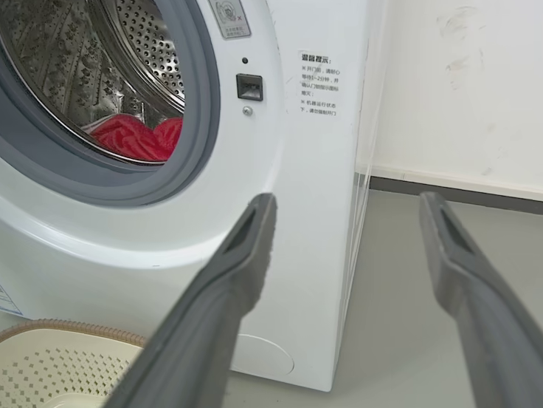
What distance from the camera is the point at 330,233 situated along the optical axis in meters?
0.363

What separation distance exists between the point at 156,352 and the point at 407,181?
0.969 metres

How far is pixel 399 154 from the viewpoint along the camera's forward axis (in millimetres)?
917

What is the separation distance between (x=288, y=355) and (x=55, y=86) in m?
0.581

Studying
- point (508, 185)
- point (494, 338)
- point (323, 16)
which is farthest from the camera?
point (508, 185)

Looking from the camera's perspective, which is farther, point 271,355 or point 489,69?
point 489,69

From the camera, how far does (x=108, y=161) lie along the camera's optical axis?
1.753 ft

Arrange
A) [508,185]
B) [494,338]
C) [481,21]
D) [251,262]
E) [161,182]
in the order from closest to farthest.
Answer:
[494,338] < [251,262] < [161,182] < [481,21] < [508,185]

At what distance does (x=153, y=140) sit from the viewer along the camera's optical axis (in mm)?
580

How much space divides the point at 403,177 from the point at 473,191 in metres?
0.192

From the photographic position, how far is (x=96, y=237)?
20.39 inches

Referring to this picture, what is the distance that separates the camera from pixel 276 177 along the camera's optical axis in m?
0.343

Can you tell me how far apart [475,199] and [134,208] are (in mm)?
837

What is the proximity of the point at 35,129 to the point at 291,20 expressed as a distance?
0.408 meters

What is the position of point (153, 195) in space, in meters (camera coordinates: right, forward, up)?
(-0.130, 0.438, 0.011)

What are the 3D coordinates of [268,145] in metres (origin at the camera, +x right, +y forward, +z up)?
(-0.003, 0.345, 0.055)

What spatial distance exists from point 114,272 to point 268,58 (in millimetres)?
361

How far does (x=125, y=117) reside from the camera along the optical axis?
595mm

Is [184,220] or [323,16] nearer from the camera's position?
[323,16]

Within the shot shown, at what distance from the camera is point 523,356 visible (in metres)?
0.057

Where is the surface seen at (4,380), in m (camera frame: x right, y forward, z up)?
(-0.349, 0.544, -0.231)

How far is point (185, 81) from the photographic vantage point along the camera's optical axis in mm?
334

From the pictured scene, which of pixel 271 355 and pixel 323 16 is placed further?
pixel 271 355
